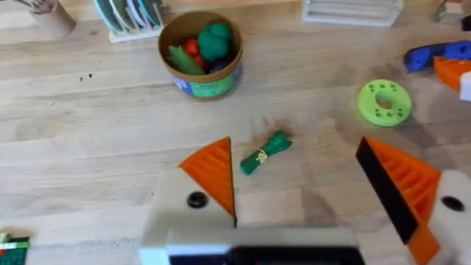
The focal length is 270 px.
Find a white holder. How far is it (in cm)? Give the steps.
Location: (377, 13)
Opposite edges: (302, 13), (399, 13)
Apparent size = 399 − 302 = 97 px
Actual size ≈ 18.4 cm
Distance from the camera = focal length × actual size / apparent size = 270 × 18.4 / 97 = 51.2 cm
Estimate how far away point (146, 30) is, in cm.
55.9
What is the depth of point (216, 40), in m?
0.442
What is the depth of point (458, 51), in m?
0.485
